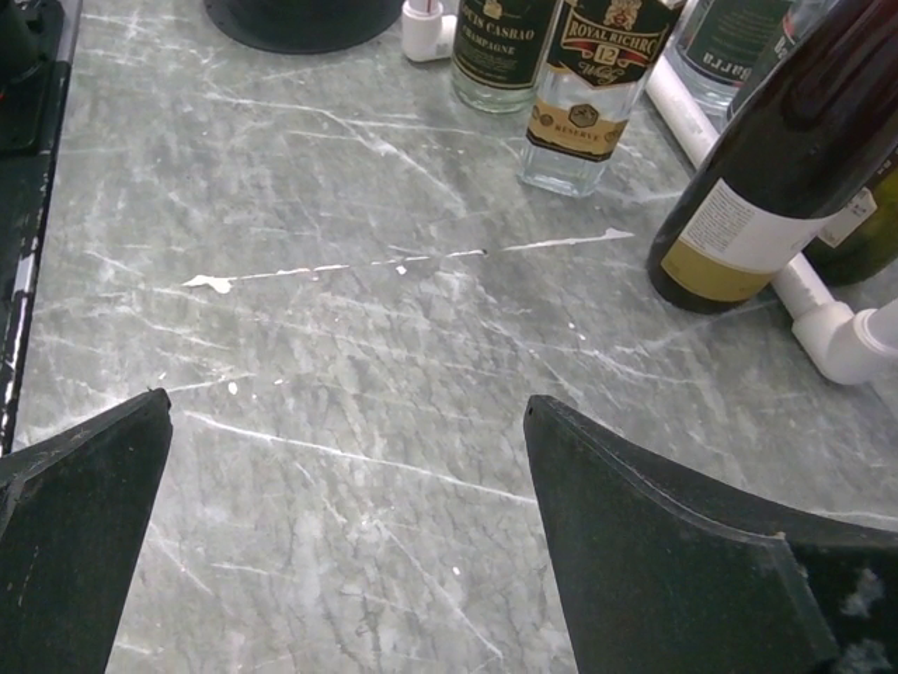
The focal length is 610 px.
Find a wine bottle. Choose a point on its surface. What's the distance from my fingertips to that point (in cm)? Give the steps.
Where the fingertips would meet: at (343, 410), depth ~ 14.9 cm
Wine bottle: at (817, 129), depth ~ 29.0 cm
Ahead = object depth - fingertip depth = 29.0 - 14.9 = 14.1 cm
Right of the fingertips ~ 22.3 cm
Down from the fingertips ~ -11.7 cm
Straight-line distance = sqrt(ahead**2 + right**2 + down**2) = sqrt(14.1**2 + 22.3**2 + (-11.7)**2) = 28.9 cm
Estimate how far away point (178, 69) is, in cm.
54.0
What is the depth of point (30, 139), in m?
0.480
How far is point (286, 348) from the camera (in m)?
0.400
